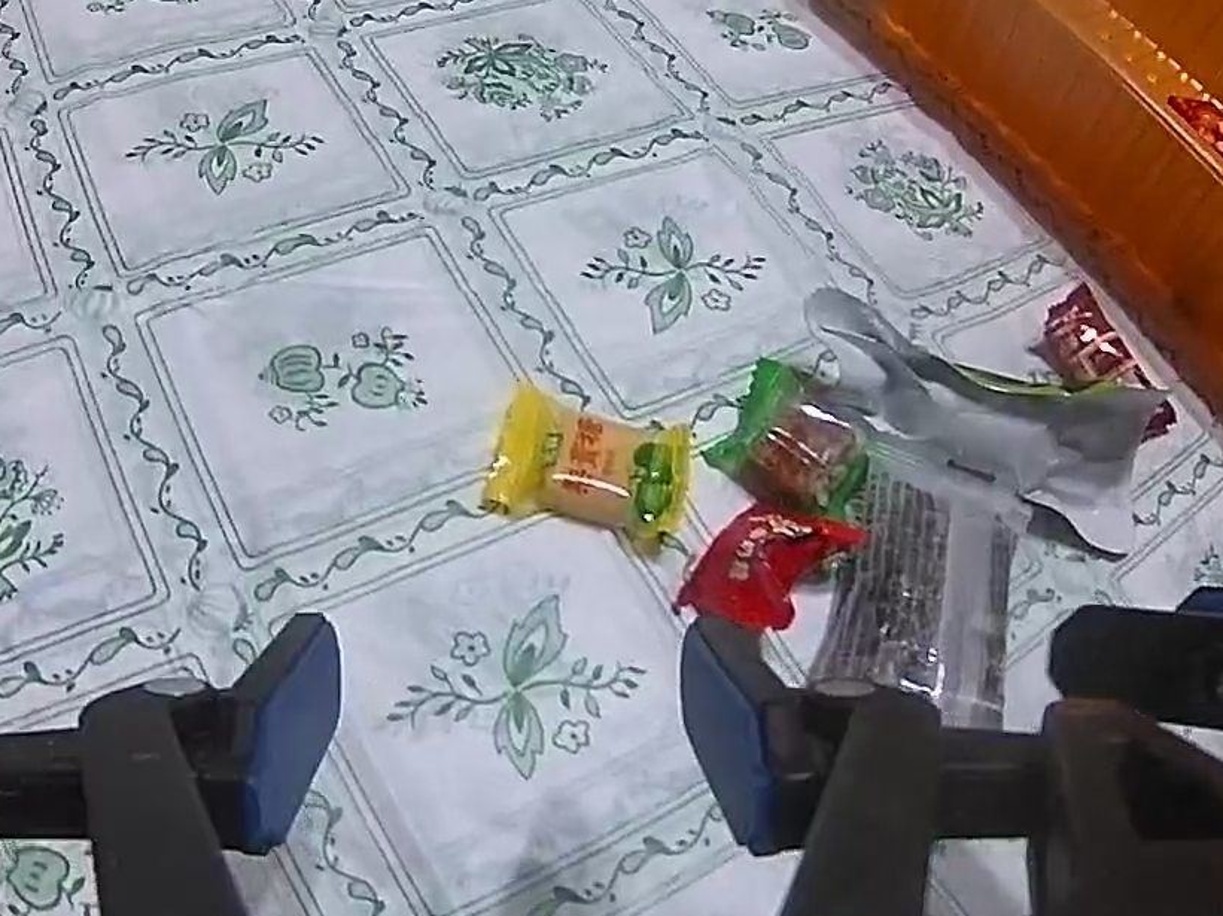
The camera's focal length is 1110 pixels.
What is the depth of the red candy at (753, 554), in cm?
25.6
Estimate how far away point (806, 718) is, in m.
0.10
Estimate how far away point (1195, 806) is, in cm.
7.0
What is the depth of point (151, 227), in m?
0.28
